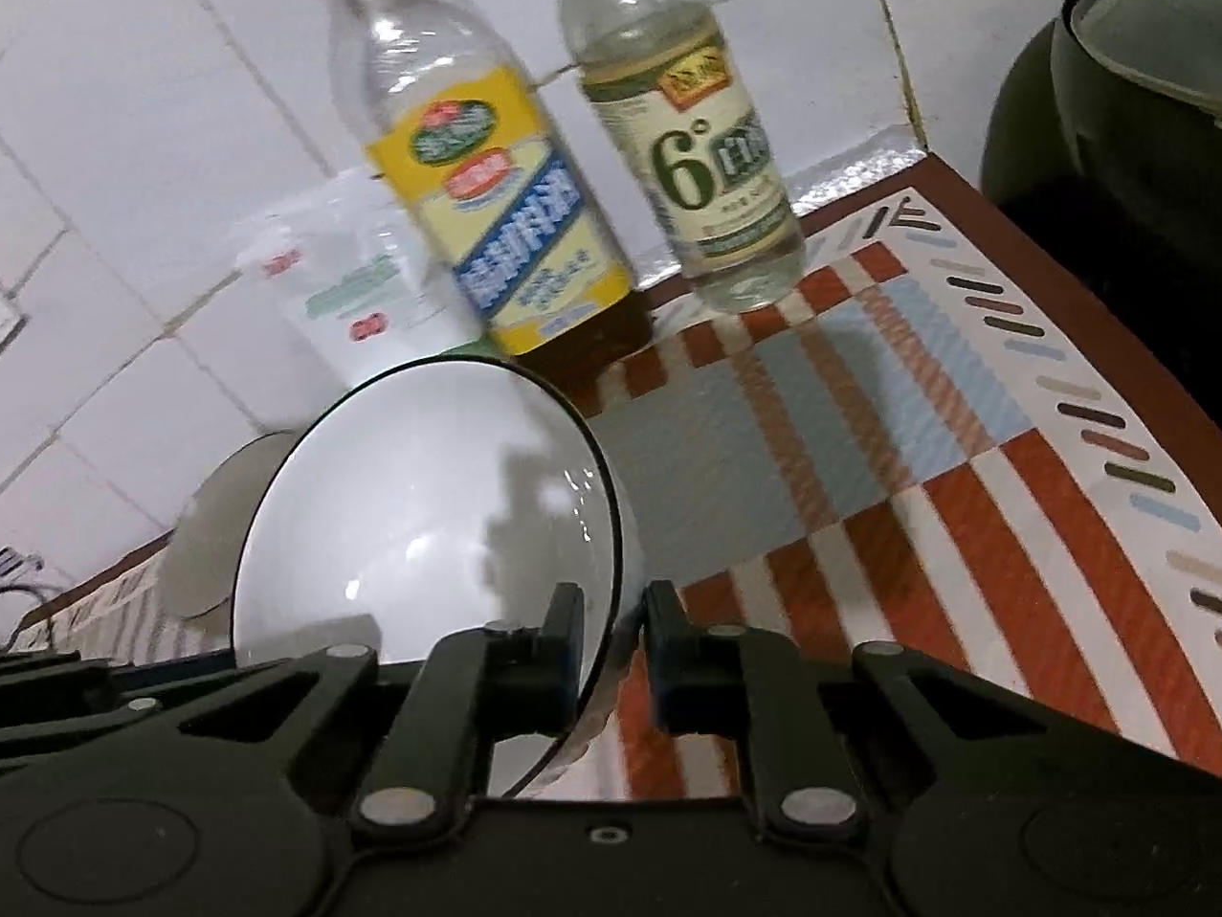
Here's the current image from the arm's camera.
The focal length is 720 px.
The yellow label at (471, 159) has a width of 6.7 cm.
